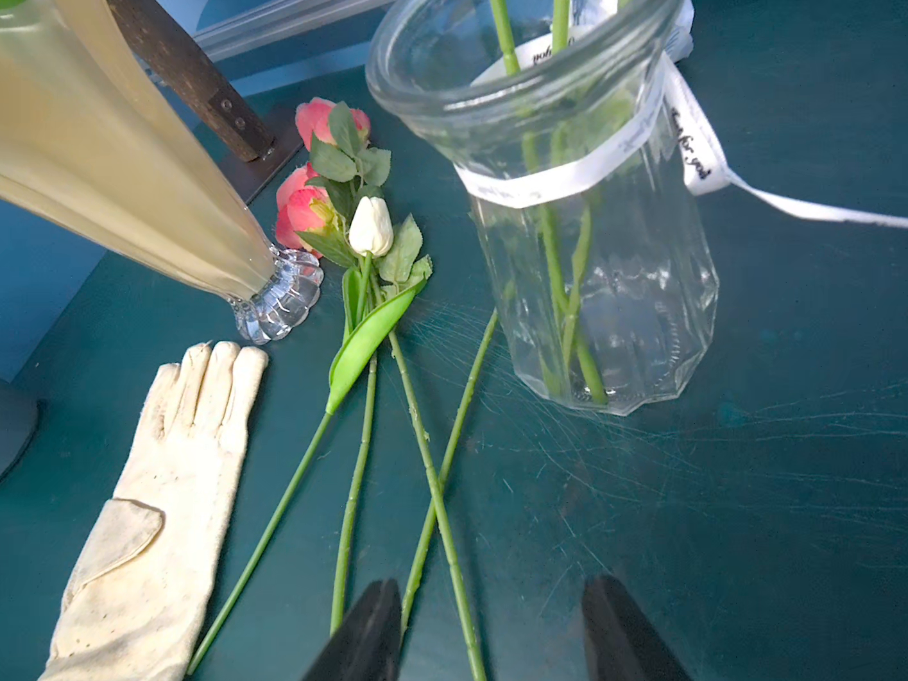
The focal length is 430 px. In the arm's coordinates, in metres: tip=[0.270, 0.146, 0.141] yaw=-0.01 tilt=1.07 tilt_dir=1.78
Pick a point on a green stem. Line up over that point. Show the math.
Green stem: at (209, 637)
Where the gripper would land: (587, 638)
Offset right in the picture ~ -0.237 m
Offset up in the picture ~ 0.002 m
Picture right, in the arm's axes = (cos(yaw), sin(yaw)) = (cos(-0.01), sin(-0.01)) = (1.000, -0.010)
Picture up, in the arm's axes = (-sin(yaw), cos(yaw)) = (0.010, 1.000)
Move = offset right * picture right + offset up * picture up = -0.237 * (1.000, -0.010) + 0.002 * (0.010, 1.000) = (-0.237, 0.004) m
New position = tip + move = (0.270, 0.146) + (-0.237, 0.004) = (0.033, 0.150) m
Length of the move = sqrt((-0.237)**2 + 0.004**2) = 0.237 m
Lined up before the move (within 0.02 m)? 0.237 >= 0.02, so no
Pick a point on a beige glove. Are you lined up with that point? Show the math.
Beige glove: at (137, 592)
Where the gripper would land: (587, 638)
Offset right in the picture ~ -0.313 m
Offset up in the picture ~ 0.027 m
Picture right, in the arm's axes = (cos(yaw), sin(yaw)) = (cos(-0.01), sin(-0.01)) = (1.000, -0.010)
Picture up, in the arm's axes = (-sin(yaw), cos(yaw)) = (0.010, 1.000)
Move = offset right * picture right + offset up * picture up = -0.313 * (1.000, -0.010) + 0.027 * (0.010, 1.000) = (-0.313, 0.030) m
New position = tip + move = (0.270, 0.146) + (-0.313, 0.030) = (-0.043, 0.176) m
Length of the move = sqrt((-0.313)**2 + 0.030**2) = 0.314 m
Lined up (within 0.02 m)? 0.314 >= 0.02, so no
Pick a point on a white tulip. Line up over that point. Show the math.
White tulip: at (372, 236)
Where the gripper would land: (587, 638)
Offset right in the picture ~ -0.132 m
Offset up in the picture ~ 0.258 m
Picture right, in the arm's axes = (cos(yaw), sin(yaw)) = (cos(-0.01), sin(-0.01)) = (1.000, -0.010)
Picture up, in the arm's axes = (-sin(yaw), cos(yaw)) = (0.010, 1.000)
Move = offset right * picture right + offset up * picture up = -0.132 * (1.000, -0.010) + 0.258 * (0.010, 1.000) = (-0.129, 0.259) m
New position = tip + move = (0.270, 0.146) + (-0.129, 0.259) = (0.141, 0.405) m
Length of the move = sqrt((-0.129)**2 + 0.259**2) = 0.289 m
Lined up before the move (within 0.02 m)? 0.289 >= 0.02, so no
